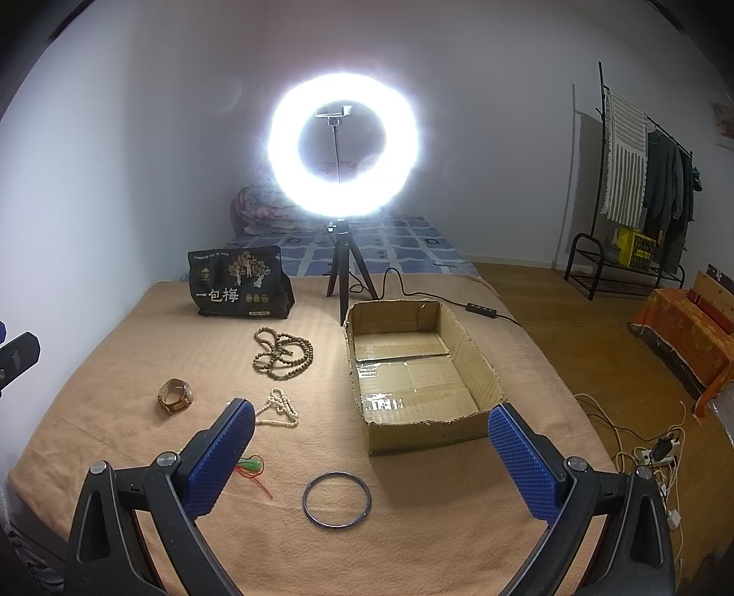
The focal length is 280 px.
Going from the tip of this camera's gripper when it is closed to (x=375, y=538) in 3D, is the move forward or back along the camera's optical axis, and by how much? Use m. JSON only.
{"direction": "forward", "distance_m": 0.079}

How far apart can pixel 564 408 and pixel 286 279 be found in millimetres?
551

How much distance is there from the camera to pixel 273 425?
1.064 feet

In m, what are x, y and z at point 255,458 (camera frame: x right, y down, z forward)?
(-0.132, 0.163, 0.279)

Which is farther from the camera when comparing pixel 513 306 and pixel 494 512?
pixel 513 306

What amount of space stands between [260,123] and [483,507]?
1.87 metres

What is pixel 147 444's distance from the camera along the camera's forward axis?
26.4 centimetres

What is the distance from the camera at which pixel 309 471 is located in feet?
0.90

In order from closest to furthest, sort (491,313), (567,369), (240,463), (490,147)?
(240,463)
(491,313)
(567,369)
(490,147)

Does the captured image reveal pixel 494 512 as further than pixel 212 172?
No

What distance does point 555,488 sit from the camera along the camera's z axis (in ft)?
0.18

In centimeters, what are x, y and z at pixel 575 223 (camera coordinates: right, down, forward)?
(159.8, -73.8, 167.3)

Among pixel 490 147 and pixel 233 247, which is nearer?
pixel 233 247

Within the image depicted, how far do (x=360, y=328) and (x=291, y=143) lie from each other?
36.2 centimetres

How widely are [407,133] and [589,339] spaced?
1.25m

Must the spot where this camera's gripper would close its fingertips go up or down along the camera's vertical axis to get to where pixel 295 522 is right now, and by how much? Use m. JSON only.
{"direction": "down", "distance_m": 0.165}

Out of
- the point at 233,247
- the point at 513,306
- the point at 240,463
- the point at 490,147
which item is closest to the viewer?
the point at 240,463

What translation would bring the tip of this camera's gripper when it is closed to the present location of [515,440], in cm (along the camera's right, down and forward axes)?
(4.9, 0.5, -4.9)

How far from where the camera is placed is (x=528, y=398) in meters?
0.36

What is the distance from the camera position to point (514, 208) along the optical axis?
1.66m

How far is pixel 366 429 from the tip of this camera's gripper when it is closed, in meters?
0.16

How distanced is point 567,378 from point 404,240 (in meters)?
0.85

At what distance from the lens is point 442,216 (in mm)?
1709

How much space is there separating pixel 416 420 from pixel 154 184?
927 mm

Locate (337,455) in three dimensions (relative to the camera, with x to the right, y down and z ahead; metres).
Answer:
(-0.036, 0.156, 0.294)

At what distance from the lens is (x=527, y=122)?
1325mm

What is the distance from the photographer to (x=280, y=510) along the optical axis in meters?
0.23
